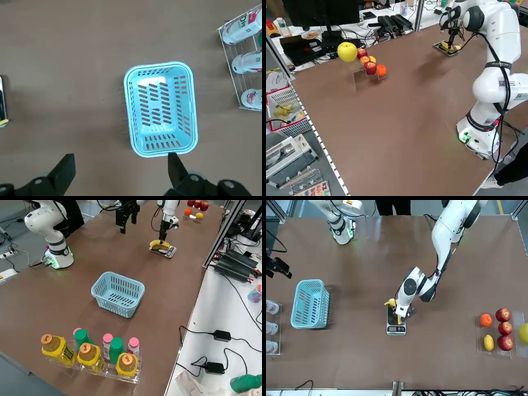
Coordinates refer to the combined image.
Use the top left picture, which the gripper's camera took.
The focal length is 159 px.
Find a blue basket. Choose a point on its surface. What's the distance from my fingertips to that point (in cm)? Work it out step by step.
Where the fingertips would meet: pixel (123, 154), depth ≈ 15.6 cm
Blue basket: pixel (160, 115), depth ≈ 61.2 cm
Forward = object depth - fingertip depth = 61.2 - 15.6 = 45.6 cm
Right of the fingertips ≈ 11.8 cm
Down from the fingertips ≈ 0.8 cm
Total distance = √(forward² + right² + down²) = √(45.6² + 11.8² + 0.8²) = 47.1 cm
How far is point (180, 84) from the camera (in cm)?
51.9
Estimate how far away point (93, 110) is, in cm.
62.0
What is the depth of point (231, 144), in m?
0.62
